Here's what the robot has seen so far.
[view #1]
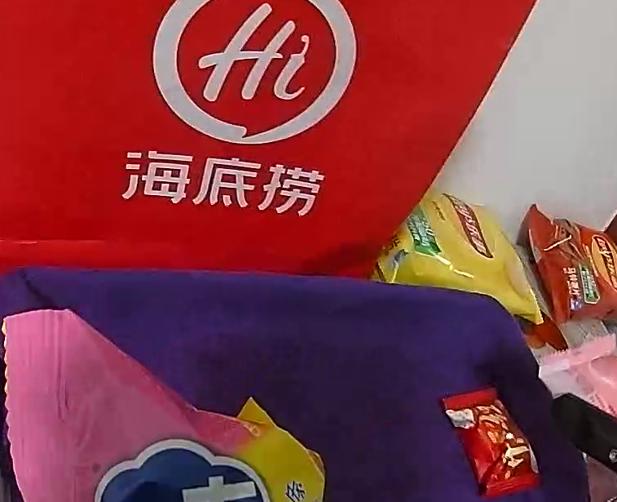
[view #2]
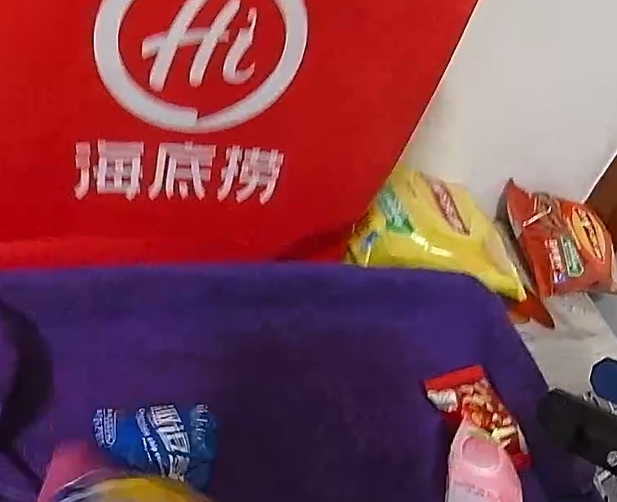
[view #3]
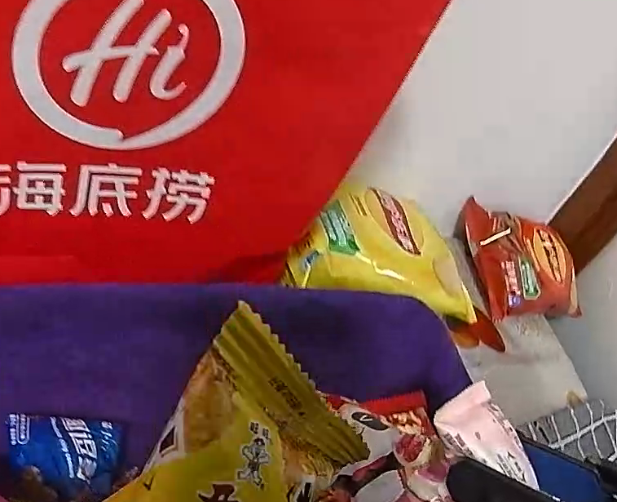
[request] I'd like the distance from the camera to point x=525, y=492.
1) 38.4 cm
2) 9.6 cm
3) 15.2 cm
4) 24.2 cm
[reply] 3)
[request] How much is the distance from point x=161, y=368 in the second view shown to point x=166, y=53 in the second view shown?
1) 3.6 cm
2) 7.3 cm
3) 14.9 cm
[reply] 3)
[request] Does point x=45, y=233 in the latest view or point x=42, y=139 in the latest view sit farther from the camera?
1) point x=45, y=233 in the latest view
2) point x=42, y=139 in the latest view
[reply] 1)
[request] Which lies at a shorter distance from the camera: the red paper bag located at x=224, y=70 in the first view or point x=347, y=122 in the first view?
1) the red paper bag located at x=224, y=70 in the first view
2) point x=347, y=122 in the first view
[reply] 1)
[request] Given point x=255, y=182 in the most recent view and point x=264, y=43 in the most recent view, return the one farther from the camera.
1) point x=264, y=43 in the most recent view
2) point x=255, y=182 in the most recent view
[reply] 2)
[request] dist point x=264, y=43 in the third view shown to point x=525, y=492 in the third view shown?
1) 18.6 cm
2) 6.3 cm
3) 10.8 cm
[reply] 1)
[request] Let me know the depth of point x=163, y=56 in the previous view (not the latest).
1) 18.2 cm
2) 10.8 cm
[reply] 1)
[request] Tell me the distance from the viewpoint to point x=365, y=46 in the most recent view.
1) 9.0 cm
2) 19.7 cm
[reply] 2)
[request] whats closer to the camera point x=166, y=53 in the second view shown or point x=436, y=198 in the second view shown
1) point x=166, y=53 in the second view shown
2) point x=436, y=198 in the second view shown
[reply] 1)
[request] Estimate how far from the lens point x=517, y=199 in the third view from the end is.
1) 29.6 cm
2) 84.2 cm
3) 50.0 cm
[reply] 3)
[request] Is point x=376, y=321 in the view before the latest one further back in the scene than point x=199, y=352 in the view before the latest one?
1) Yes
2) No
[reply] 1)
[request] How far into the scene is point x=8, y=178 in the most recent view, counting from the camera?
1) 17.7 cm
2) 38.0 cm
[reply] 1)
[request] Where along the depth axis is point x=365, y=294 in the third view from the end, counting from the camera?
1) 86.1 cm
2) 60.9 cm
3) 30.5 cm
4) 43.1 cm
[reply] 3)
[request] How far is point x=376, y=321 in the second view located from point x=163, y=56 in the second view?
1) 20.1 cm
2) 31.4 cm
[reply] 1)
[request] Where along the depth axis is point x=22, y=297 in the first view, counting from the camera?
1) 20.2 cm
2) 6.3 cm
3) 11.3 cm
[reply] 1)
